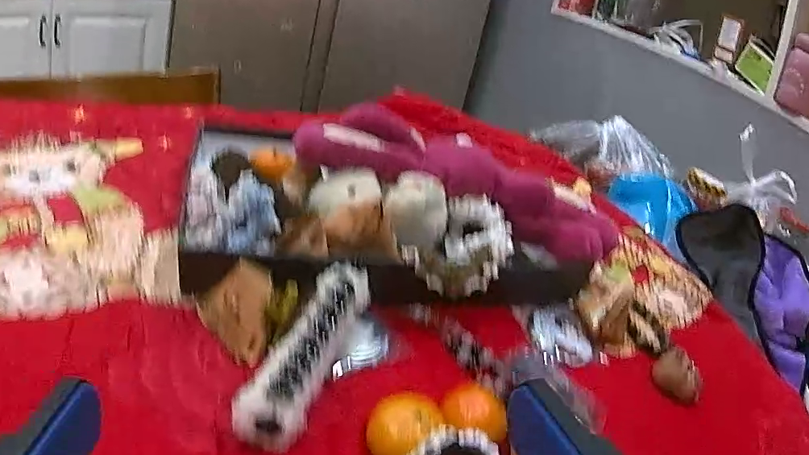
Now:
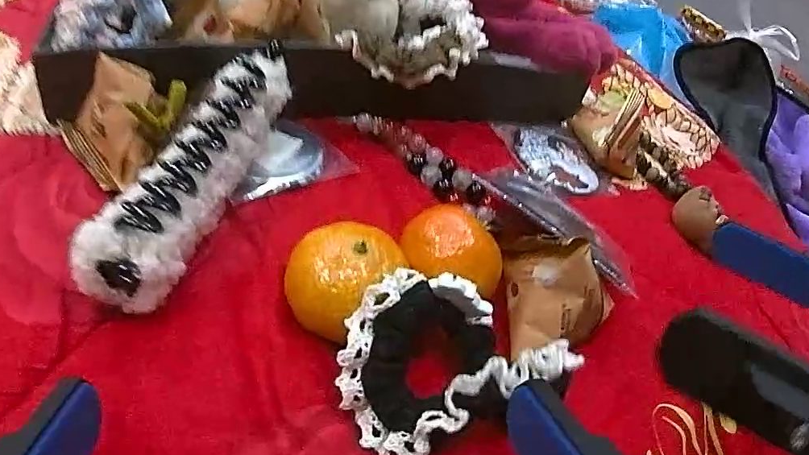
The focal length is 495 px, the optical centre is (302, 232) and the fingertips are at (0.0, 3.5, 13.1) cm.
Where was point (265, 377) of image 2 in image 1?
out of view
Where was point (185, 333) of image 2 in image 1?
out of view
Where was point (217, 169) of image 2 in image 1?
[323, 354]
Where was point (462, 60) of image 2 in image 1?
[493, 275]
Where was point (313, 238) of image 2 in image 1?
[385, 405]
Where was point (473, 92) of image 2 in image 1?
[499, 288]
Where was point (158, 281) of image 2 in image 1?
[292, 434]
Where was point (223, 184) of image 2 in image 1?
[325, 364]
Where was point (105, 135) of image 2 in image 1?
[238, 319]
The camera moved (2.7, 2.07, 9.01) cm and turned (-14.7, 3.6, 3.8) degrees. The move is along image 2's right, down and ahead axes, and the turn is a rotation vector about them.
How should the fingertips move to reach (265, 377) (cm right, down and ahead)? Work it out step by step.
In image 1: out of view, so can't triangulate
Depth by eye ≈ 14.0 cm
Right of the camera = (x - centre x) * depth / focal length = (265 - 302) * 14.0 / 495 = -1.0 cm
Down from the camera = (y - centre y) * depth / focal length = (377 - 232) * 14.0 / 495 = 4.1 cm
Offset = (right, down, depth) - fingertips = (-1.0, 4.1, 14.0) - (0.0, 3.5, 13.1) = (-1.0, 0.6, 0.9) cm
Between the fingers? maybe
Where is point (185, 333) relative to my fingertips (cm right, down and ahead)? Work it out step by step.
In image 1: out of view, so can't triangulate
Depth by eye ≈ 14.7 cm
Right of the camera ≈ -3.6 cm
Down from the camera ≈ 3.1 cm
Offset = (right, down, depth) - fingertips = (-3.6, 3.1, 14.7) - (0.0, 3.5, 13.1) = (-3.6, -0.4, 1.6) cm
Between the fingers? no
